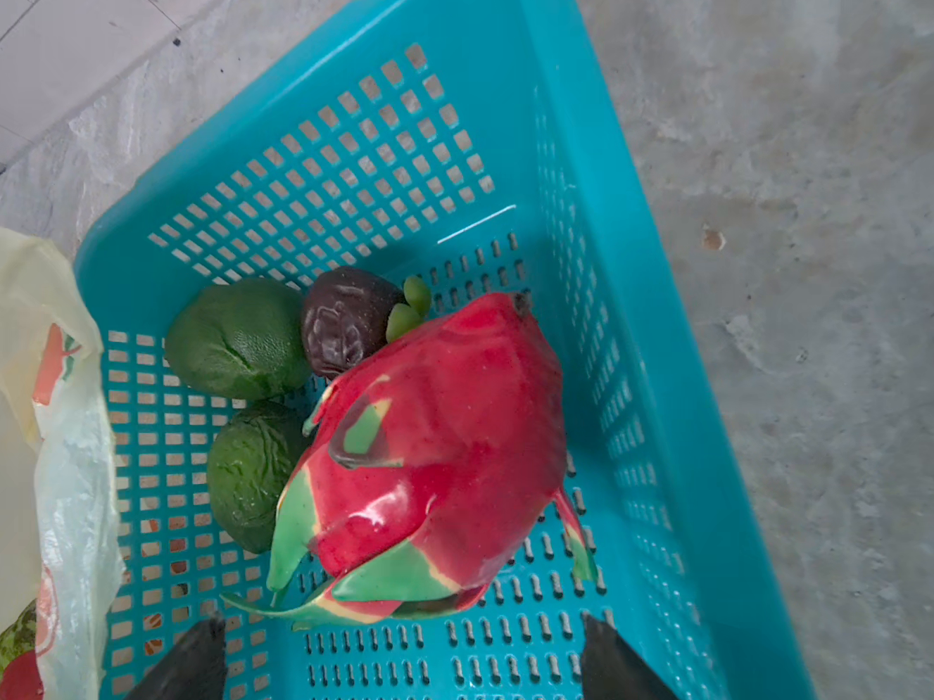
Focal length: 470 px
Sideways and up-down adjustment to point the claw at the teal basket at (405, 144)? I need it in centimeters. 0.3 cm to the left and 7.4 cm up.
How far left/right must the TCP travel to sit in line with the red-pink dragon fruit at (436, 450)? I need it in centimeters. 0.7 cm to the right to line up with the red-pink dragon fruit at (436, 450).
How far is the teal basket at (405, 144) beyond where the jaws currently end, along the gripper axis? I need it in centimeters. 16.9 cm along the approach axis.
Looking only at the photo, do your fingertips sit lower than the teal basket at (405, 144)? Yes.
